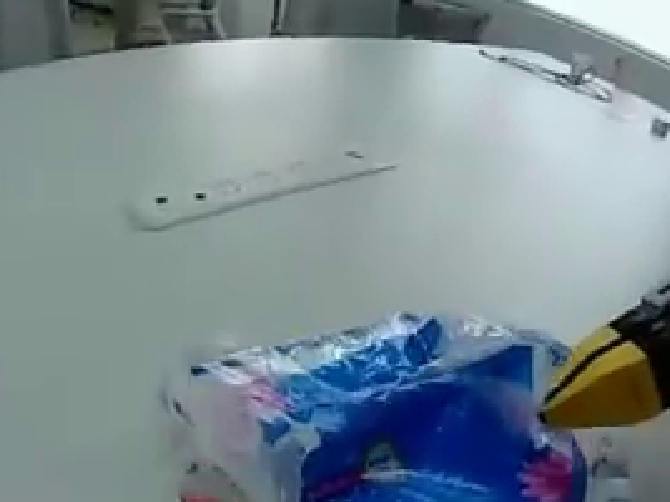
Give me the depth of point (370,11). Measure in cm.

211.2 centimeters

Give me the depth of point (387,427). Measure in cm.

15.3 centimeters

Give me the depth of point (272,377). Measure in cm.

14.5 centimeters

Give me the depth of point (212,89). Measure in cm.

71.9 centimeters

Give me the depth of point (385,372). Measure in cm.

17.3 centimeters

Give me the depth of point (26,437). Measure in cm.

21.7 centimeters

